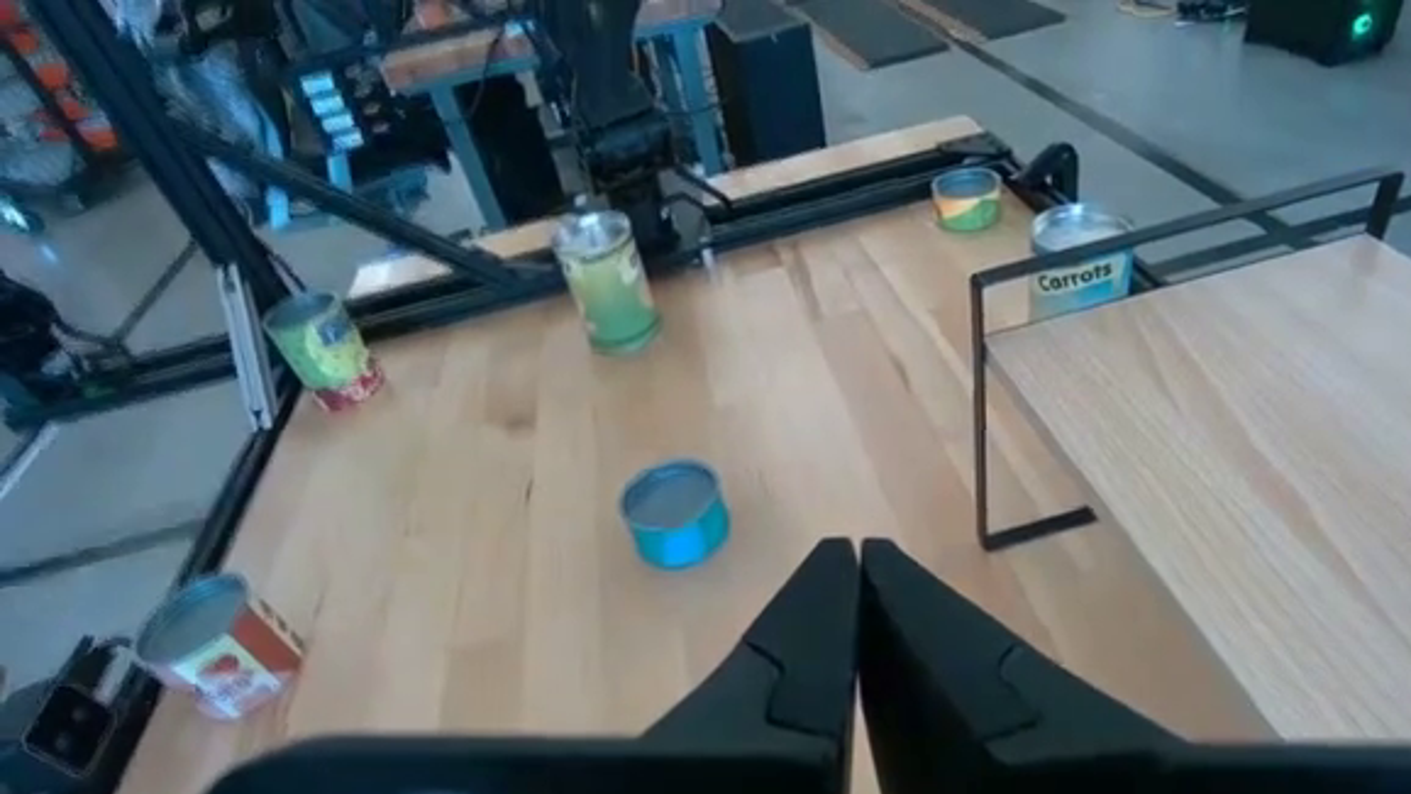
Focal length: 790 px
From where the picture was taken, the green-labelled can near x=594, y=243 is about twenty-five inches away.
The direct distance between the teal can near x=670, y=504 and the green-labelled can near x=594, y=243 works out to ten inches.
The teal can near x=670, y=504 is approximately two inches in width.
